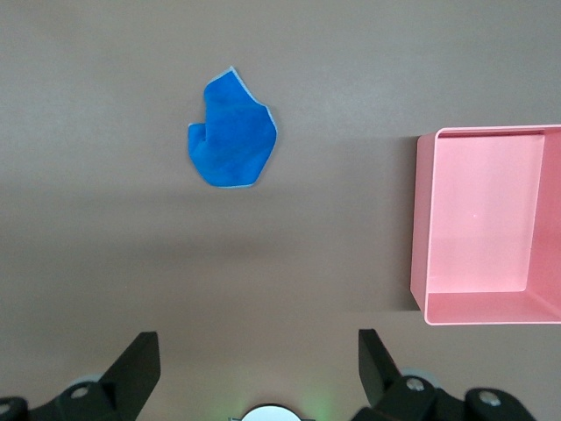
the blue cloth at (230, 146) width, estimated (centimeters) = 12
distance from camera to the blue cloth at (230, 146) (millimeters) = 586
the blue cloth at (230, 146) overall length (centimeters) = 17
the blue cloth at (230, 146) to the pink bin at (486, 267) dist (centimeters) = 53
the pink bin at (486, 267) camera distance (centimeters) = 64
